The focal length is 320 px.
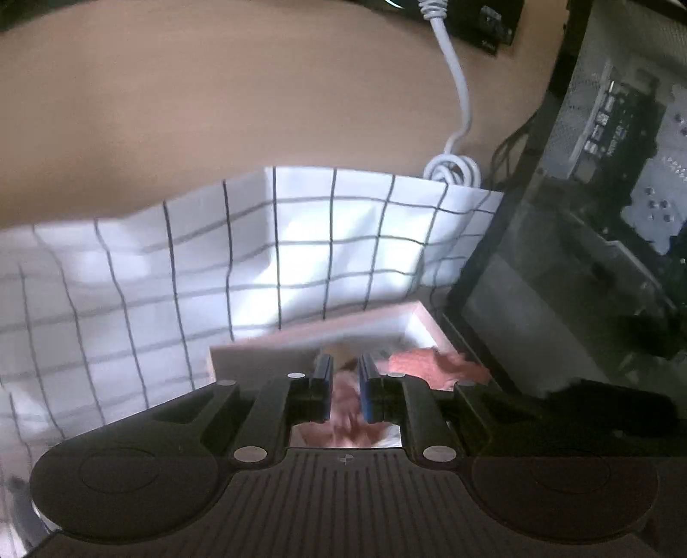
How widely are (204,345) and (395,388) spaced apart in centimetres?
20.8

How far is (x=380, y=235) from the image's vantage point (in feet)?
0.908

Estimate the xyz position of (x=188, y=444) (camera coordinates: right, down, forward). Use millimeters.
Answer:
(-34, 35, 56)

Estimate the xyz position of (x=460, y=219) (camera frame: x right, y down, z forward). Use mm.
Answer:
(104, -57, 276)

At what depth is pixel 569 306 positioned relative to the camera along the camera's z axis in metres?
0.239

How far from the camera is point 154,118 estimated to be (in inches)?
5.95

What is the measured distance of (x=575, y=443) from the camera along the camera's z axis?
5.2 centimetres

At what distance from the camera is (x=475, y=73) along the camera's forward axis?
222mm

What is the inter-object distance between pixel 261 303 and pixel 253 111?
158 mm

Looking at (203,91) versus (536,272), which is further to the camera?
(536,272)

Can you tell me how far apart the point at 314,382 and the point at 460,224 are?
23.2 centimetres

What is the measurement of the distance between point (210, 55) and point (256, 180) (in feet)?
0.314

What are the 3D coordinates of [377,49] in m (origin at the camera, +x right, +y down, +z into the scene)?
(0.022, -0.163, 0.181)

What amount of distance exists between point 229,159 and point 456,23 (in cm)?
20.1

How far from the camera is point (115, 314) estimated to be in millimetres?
200

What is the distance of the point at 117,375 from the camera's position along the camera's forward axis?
200mm

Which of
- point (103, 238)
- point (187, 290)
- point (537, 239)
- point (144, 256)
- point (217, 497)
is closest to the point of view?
point (217, 497)

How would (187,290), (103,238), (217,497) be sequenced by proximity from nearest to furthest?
1. (217,497)
2. (103,238)
3. (187,290)

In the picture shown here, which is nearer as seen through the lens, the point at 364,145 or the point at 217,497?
the point at 217,497

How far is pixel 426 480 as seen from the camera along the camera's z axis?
5.0 cm

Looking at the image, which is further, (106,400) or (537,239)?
(537,239)

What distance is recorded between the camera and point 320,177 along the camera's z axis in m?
0.231

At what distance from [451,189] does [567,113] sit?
0.130 m
